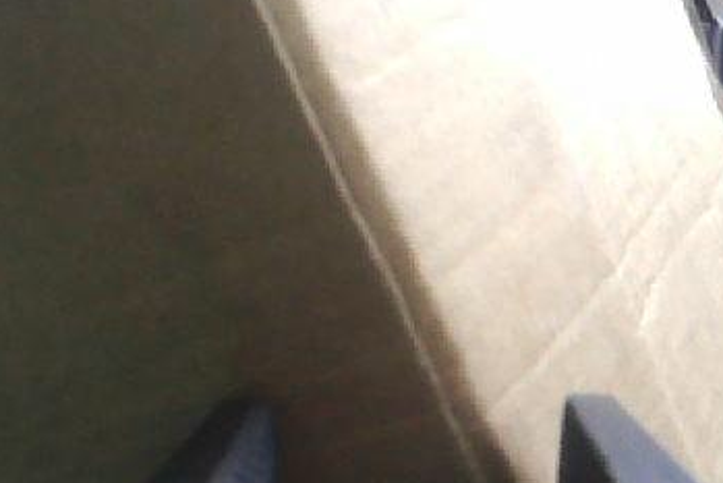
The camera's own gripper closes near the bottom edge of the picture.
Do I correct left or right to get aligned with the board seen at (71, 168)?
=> left
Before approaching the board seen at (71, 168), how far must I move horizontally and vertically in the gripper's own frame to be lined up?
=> left 3.9 centimeters, up 3.5 centimeters
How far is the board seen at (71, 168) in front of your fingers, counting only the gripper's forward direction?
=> about 0.7 centimeters
